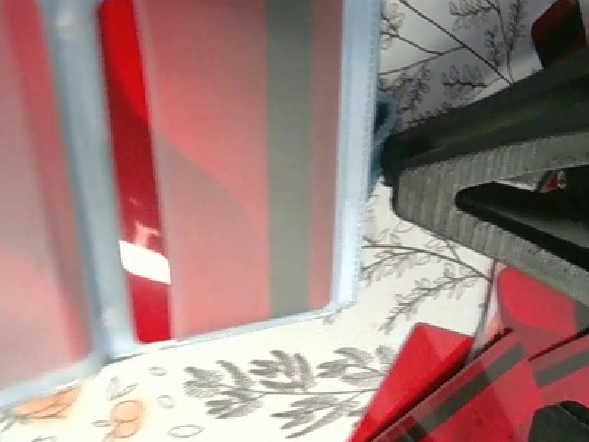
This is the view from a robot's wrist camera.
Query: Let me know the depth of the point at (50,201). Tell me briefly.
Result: About 12.8cm.
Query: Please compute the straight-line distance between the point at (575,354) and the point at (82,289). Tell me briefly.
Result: Somewhere around 22.3cm.
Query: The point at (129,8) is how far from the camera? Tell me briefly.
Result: It's about 12.2cm away.
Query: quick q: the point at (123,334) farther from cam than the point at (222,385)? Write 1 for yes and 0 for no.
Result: 0
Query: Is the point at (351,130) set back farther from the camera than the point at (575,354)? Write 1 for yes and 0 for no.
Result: 0
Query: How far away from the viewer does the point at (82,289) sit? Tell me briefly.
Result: That's 14.1cm.
